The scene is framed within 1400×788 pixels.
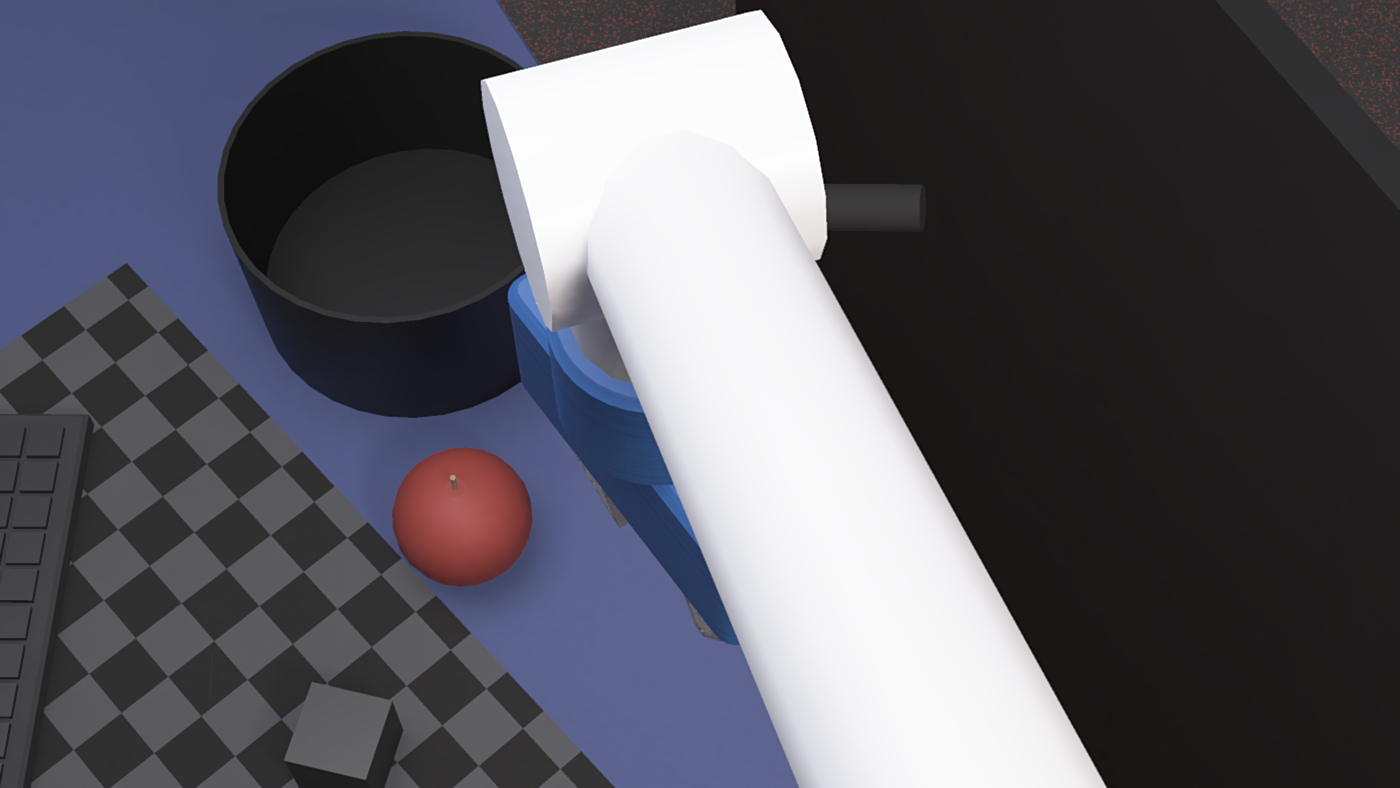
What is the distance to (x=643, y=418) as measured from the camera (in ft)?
1.931

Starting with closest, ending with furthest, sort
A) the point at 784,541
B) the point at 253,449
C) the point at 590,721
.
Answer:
1. the point at 784,541
2. the point at 590,721
3. the point at 253,449

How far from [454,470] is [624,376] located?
37.0 centimetres

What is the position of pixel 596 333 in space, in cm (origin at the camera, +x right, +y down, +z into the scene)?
(-2.9, -1.7, 57.2)

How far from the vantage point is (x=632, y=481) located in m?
0.626

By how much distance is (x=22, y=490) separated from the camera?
0.985 m

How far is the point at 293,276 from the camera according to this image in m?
1.060

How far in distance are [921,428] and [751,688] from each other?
0.672 m

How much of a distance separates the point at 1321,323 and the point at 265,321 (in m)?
0.516

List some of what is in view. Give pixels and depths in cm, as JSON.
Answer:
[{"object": "pot", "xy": [403, 222], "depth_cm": 107.6}]

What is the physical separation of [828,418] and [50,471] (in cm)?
66.0

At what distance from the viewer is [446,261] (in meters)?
1.064

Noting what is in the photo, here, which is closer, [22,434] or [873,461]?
[873,461]

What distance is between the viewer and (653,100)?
0.508m

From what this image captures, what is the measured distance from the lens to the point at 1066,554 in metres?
1.438

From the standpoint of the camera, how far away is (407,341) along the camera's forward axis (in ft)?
3.137

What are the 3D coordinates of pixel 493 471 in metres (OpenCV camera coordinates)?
(-0.095, 0.036, 0.946)

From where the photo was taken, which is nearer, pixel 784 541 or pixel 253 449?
pixel 784 541
